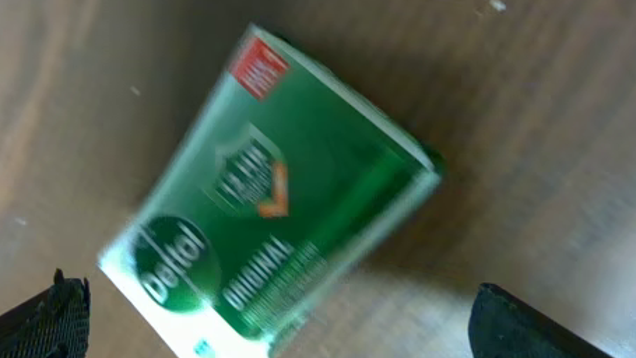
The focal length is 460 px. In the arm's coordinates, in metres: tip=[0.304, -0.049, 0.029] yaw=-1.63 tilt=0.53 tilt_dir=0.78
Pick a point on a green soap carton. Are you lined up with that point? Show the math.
Green soap carton: pixel (299, 175)
Spot straight below the gripper: (298, 297)
Gap right in the picture ≈ 0.000 m
Gap up in the picture ≈ 0.029 m
Picture right, in the arm's axes = (cos(yaw), sin(yaw)) = (cos(-1.63), sin(-1.63)) = (-0.059, -0.998)
Picture up, in the arm's axes = (-sin(yaw), cos(yaw)) = (0.998, -0.059)
Move = gap right × picture right + gap up × picture up = 0.000 × (-0.059, -0.998) + 0.029 × (0.998, -0.059) = (0.029, -0.002) m
Target = tip + move = (0.304, -0.049) + (0.029, -0.002) = (0.333, -0.051) m
Distance to move = √(0.029² + (-0.002)²) = 0.029 m
Lined up (within 0.02 m)? 0.029 ≥ 0.02, so no
